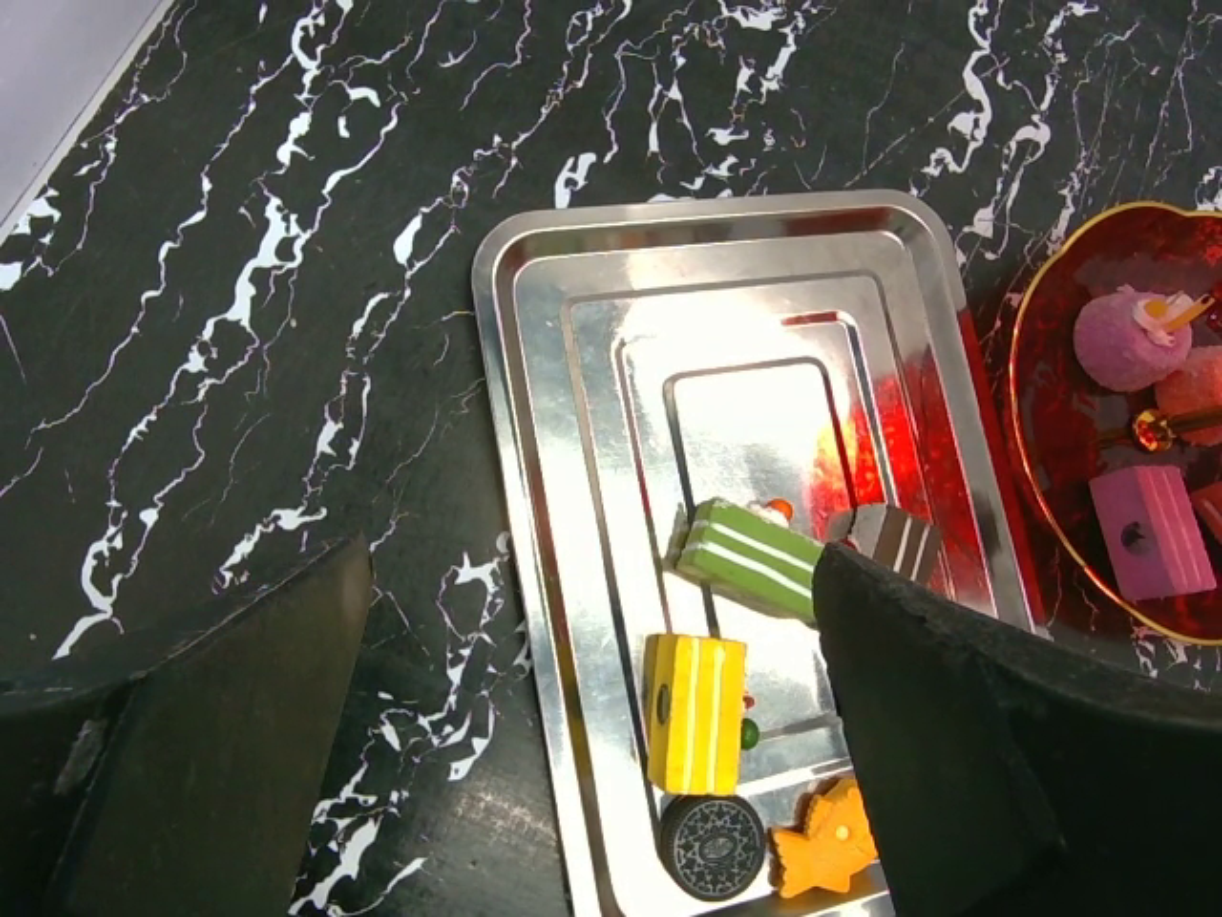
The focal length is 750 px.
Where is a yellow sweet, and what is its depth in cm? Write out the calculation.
Location: (694, 673)
Opposite edges: (695, 637), (695, 793)
Size in the image = 793 − 637 = 156 px
True size ≈ 6.3 cm
Distance from the camera = focal length × true size / size in the image = 750 × 6.3 / 156 = 30.3 cm
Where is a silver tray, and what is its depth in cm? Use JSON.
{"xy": [690, 352], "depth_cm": 37.1}
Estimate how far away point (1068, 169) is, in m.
0.440
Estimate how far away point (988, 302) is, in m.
0.412
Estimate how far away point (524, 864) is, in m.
0.317
